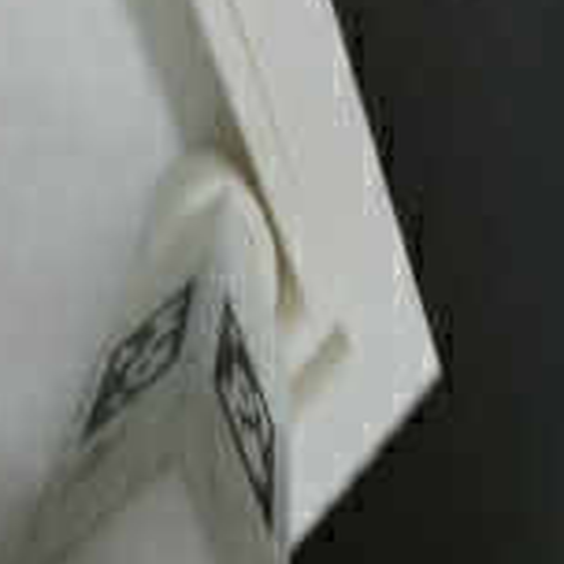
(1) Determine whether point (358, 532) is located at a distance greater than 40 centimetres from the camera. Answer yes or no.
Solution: no
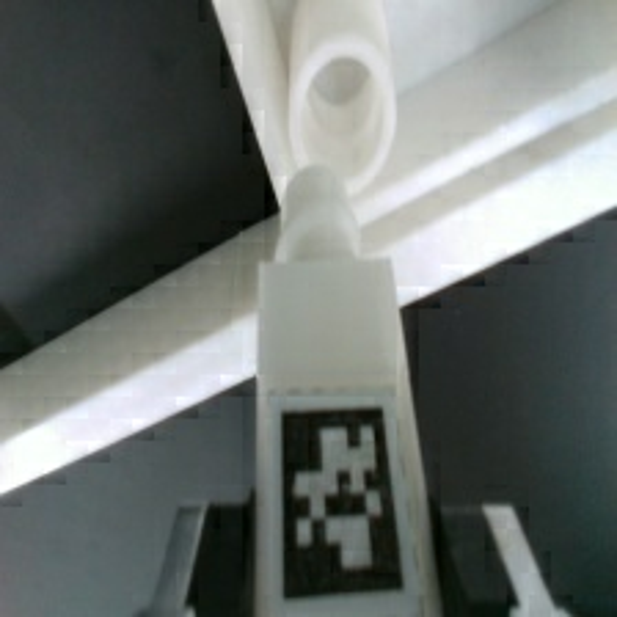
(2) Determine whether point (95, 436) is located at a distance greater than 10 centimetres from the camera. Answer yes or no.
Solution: yes
